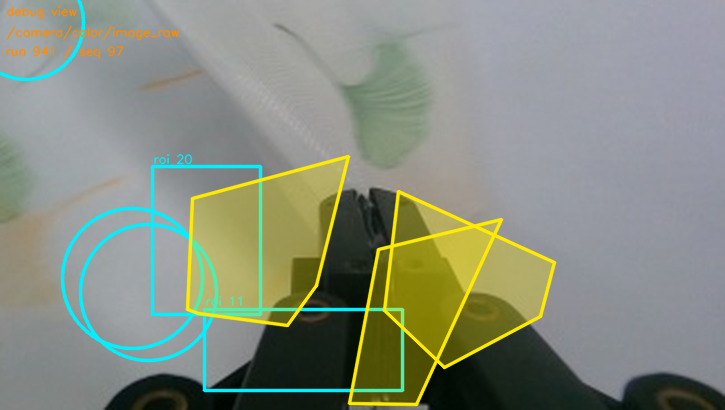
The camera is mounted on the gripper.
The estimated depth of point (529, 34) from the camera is 24.4 centimetres.
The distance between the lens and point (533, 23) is 24.8 centimetres.
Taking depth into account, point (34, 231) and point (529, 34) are 23.6 centimetres apart.
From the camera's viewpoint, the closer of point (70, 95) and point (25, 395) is point (25, 395).
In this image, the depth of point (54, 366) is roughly 15.5 centimetres.
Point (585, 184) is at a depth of 20.9 centimetres.
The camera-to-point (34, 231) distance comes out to 17.5 centimetres.
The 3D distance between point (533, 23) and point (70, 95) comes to 22.2 centimetres.
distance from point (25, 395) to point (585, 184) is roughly 22.2 centimetres
